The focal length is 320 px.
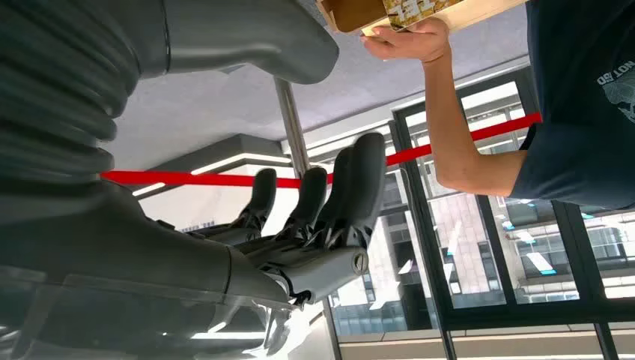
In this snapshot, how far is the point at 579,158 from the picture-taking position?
0.415 meters

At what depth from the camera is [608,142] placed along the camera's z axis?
407mm

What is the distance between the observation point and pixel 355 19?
0.204 meters
